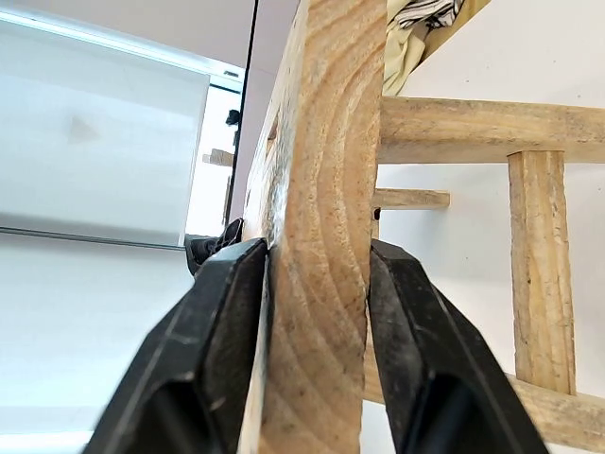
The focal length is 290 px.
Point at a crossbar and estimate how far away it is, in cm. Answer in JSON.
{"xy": [541, 274], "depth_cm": 11.0}
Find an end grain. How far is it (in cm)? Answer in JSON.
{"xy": [322, 236], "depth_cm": 8.1}
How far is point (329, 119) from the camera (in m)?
0.085
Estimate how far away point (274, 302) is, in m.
0.079
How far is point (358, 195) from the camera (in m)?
0.084
